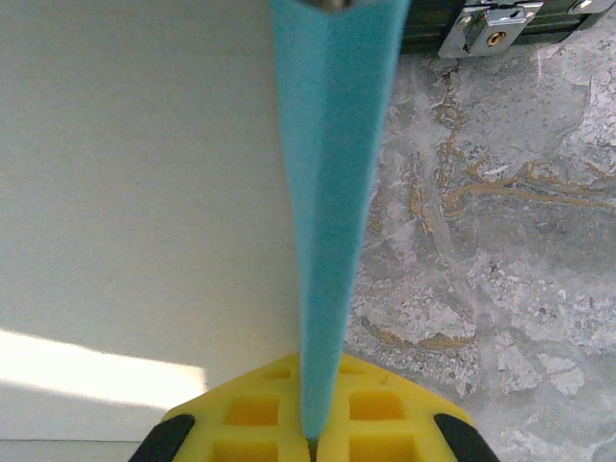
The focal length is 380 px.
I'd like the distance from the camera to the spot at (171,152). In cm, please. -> 13.0 cm
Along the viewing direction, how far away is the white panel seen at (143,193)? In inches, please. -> 5.0 in
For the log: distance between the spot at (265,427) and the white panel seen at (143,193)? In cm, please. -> 9.5 cm
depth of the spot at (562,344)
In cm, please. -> 13.1 cm
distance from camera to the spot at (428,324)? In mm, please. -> 131 mm
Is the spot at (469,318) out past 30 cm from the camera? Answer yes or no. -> no
